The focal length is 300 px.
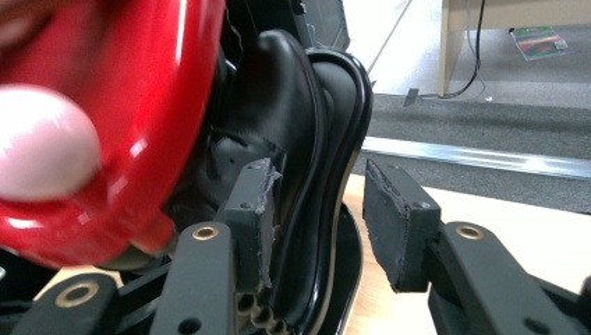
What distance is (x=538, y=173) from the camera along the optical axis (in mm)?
1095

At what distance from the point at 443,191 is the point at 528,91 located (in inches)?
52.27

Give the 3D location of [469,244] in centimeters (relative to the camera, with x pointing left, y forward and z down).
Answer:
(-3.7, 6.4, 1.7)

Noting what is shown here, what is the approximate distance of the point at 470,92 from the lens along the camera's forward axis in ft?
4.804

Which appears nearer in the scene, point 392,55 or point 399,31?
point 392,55

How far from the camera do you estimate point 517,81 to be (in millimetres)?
1424

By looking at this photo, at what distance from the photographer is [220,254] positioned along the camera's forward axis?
0.063 m

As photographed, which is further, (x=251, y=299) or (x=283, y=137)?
(x=283, y=137)

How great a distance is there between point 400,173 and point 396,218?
1.7 cm

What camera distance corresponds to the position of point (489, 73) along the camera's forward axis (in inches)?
59.72

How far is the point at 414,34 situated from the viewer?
1.957m

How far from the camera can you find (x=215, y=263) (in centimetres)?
6.1

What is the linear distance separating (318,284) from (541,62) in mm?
1794

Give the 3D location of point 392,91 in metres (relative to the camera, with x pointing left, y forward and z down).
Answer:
(-0.528, 1.637, -0.409)

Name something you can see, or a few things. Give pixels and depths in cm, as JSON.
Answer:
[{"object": "black shoe", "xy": [279, 119], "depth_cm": 24.2}]

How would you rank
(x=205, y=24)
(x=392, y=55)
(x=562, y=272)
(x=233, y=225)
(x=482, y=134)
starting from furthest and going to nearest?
(x=392, y=55), (x=482, y=134), (x=562, y=272), (x=205, y=24), (x=233, y=225)

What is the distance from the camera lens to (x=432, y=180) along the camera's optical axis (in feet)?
3.948

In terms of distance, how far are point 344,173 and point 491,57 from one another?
5.756ft
